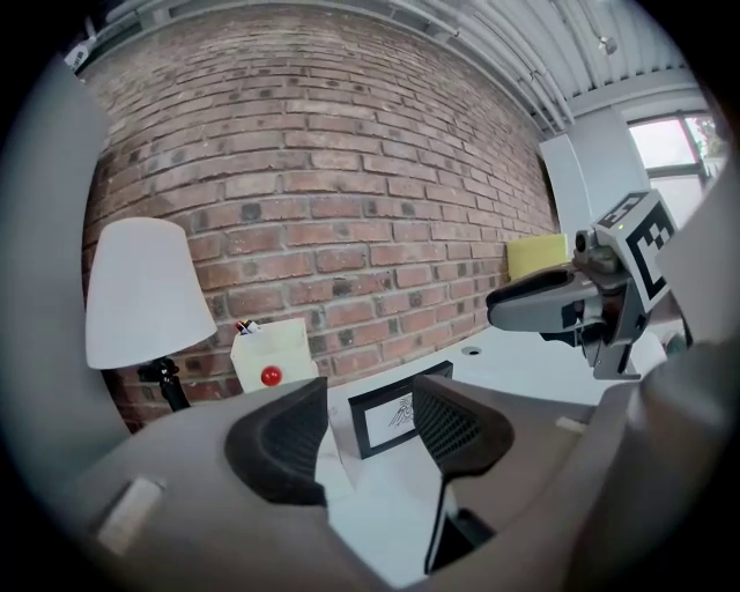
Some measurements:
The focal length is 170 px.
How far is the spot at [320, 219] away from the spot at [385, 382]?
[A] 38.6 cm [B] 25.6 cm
A
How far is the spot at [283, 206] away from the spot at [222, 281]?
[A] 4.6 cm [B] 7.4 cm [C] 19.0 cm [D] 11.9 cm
C
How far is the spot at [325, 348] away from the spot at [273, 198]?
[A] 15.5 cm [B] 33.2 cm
B
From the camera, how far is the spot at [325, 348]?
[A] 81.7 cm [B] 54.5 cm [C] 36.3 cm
C
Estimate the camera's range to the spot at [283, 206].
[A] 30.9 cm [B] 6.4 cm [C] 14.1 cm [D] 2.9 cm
A
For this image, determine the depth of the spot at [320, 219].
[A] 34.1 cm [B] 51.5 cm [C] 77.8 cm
A
